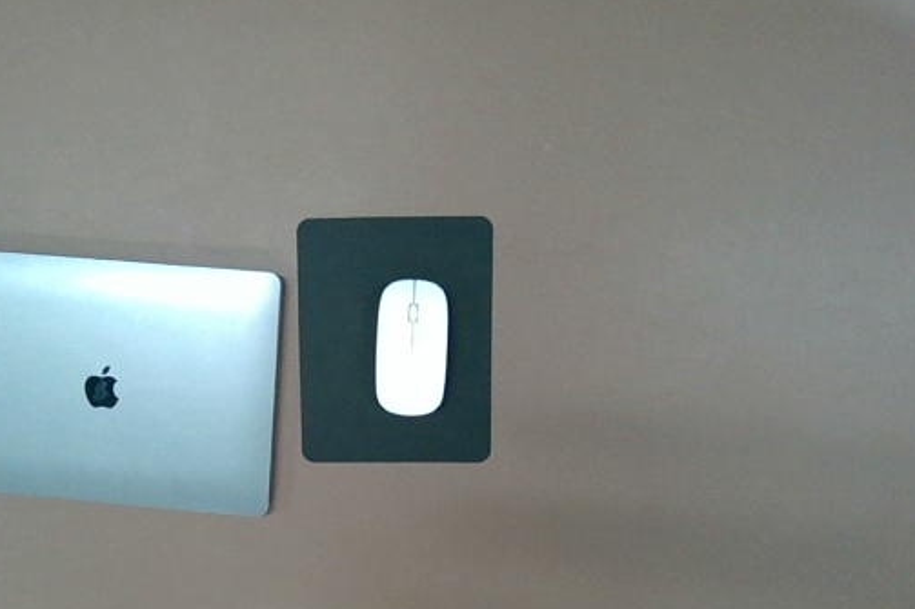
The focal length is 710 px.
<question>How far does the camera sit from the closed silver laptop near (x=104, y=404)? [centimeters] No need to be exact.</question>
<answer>61 cm</answer>
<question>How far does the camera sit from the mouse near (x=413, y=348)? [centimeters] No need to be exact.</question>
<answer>59 cm</answer>
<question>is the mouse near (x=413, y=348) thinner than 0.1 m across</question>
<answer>yes</answer>
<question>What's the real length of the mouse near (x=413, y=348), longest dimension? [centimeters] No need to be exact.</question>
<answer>11 cm</answer>
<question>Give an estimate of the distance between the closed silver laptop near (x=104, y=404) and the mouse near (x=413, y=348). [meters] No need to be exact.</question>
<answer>0.27 m</answer>
